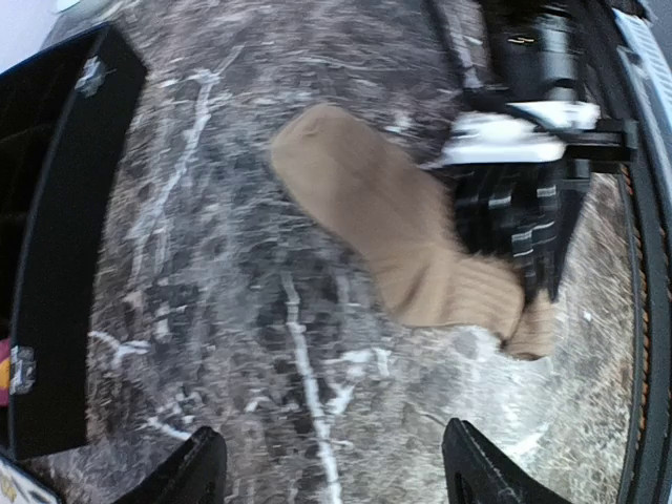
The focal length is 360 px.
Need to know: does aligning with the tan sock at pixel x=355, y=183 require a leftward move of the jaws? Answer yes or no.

no

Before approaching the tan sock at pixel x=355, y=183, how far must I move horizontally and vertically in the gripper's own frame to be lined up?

right by 0.6 inches, up by 1.4 inches

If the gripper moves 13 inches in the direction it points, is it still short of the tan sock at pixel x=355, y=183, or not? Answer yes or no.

no

